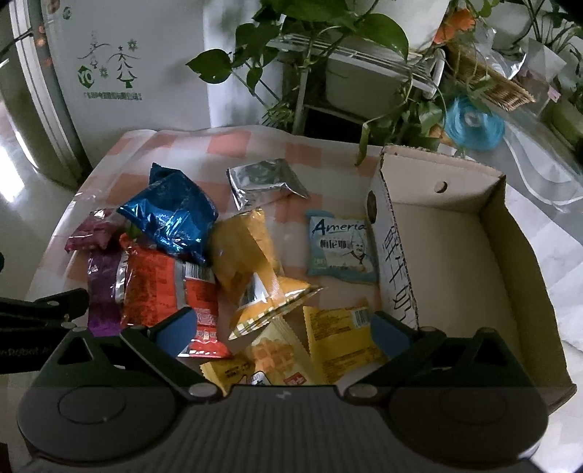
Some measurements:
Prompt: Need depth of point column 322, row 84 from the camera. Measure in metres. Tell me briefly.
Response: The camera sees point column 322, row 84 at a depth of 0.569 m.

Prompt: Locate a crinkled blue foil bag and estimate the distance from the camera (metres). Not visible? Then just say unknown.
Response: column 170, row 218, 0.207 m

Prompt: Locate an orange-red packet and estimate the distance from the camera (metres). Not visible? Then just say unknown.
Response: column 164, row 287, 0.190 m

Prompt: Any empty brown cardboard box in view? Write 1 for yes and 0 for no.
Response: 1

Prompt: Camera distance of point column 246, row 144? Measure in metres. Tell me briefly.
Response: The estimated depth of point column 246, row 144 from the camera is 0.373 m.

